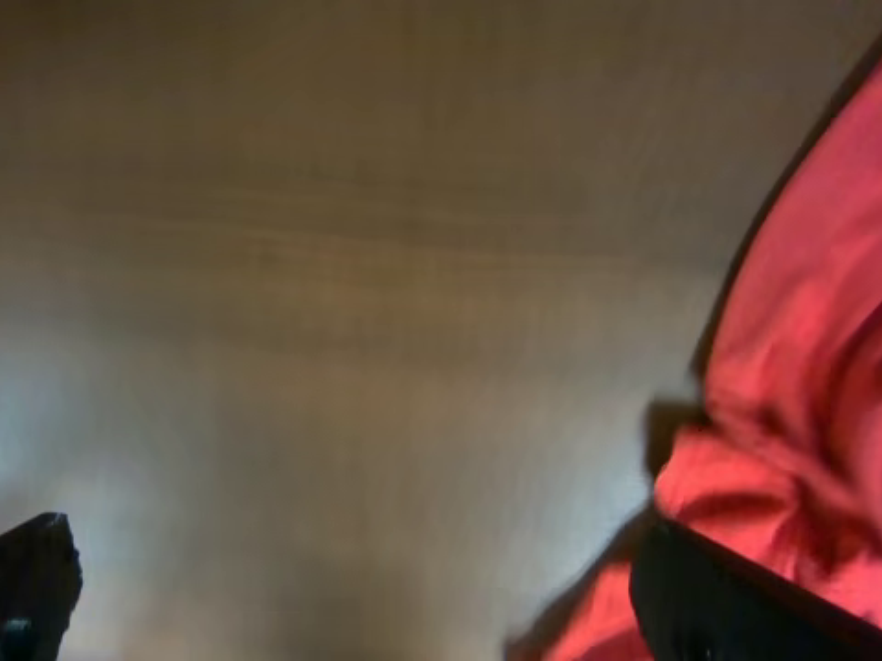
For the fingers to line up with the red-orange garment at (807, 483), the hand should shift 0.211 metres to the right.
Depth-wise, along the approach, the red-orange garment lies in front of the fingers by 0.151 metres.
